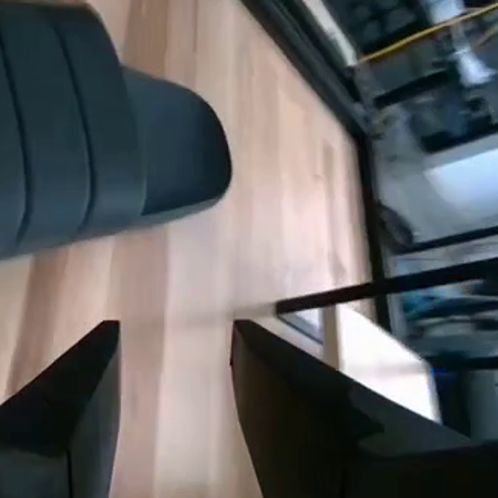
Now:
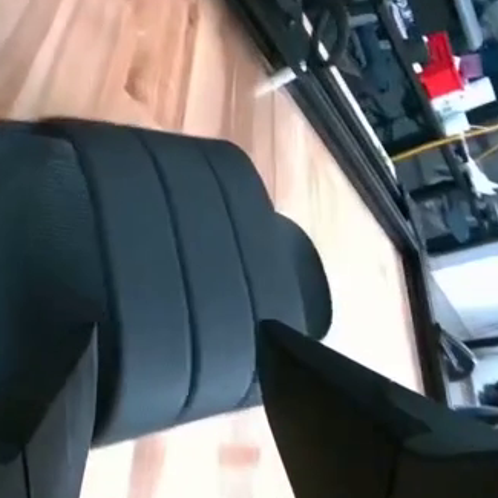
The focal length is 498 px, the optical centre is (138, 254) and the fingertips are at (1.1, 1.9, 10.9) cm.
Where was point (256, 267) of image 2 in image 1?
[94, 112]
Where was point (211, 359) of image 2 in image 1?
[45, 185]
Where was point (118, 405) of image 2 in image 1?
out of view
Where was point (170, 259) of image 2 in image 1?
[2, 102]
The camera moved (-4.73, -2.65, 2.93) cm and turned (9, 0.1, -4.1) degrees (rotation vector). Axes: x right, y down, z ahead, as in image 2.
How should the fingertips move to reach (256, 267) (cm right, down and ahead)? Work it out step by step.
Match in image 1: (94, 112)
Lens distortion: small
With the camera's turn undone = (94, 112) rotated by (-9, -0.1, 4.1) degrees = (102, 191)
Shift in x = 102 − 256 = -154 px
Pixels from centre = 102 − 138 = -36 px
Depth = (focal length × move right − pixels from centre × move ahead) ÷ shift = (498 × (-4.73) − (-36) × 2.93) ÷ (-154) = (-2355.54 − (-105.48)) ÷ (-154) = -2250.06 ÷ (-154) = 14.6 cm
Right of the camera = (x − centre x) × depth ÷ focal length = (256 − 138) × 14.6 ÷ 498 = 3.5 cm
Down from the camera = (y − centre y) × depth ÷ focal length = (267 − 254) × 14.6 ÷ 498 = 0.4 cm
From the fingertips = (right, down, depth) − fingertips = (3.5, 0.4, 14.6) − (1.1, 1.9, 10.9) = (2.4, -1.5, 3.7) cm
Would closing now pinch that exact spot? no
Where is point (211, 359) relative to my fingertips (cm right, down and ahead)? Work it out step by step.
Match in image 1: (45, 185)
Lens distortion: small
With the camera's turn undone = (45, 185) rotated by (-9, -0.1, 4.1) degrees = (47, 257)
Shift in x = 47 − 211 = -164 px
Pixels from centre = 47 − 138 = -91 px
Depth = (focal length × move right − pixels from centre × move ahead) ÷ shift = (498 × (-4.73) − (-91) × 2.93) ÷ (-164) = (-2355.54 − (-266.63)) ÷ (-164) = -2088.91 ÷ (-164) = 12.7 cm
Right of the camera = (x − centre x) × depth ÷ focal length = (211 − 138) × 12.7 ÷ 498 = 1.9 cm
Down from the camera = (y − centre y) × depth ÷ focal length = (359 − 254) × 12.7 ÷ 498 = 2.7 cm
From the fingertips = (right, down, depth) − fingertips = (1.9, 2.7, 12.7) − (1.1, 1.9, 10.9) = (0.8, 0.8, 1.8) cm
Would closing now pinch that exact spot? maybe
